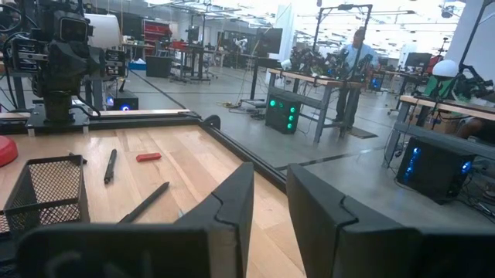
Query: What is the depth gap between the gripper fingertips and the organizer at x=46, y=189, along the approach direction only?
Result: I'd say 17 centimeters.
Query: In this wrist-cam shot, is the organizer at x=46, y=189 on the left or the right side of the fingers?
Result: Left, as far as I can tell.
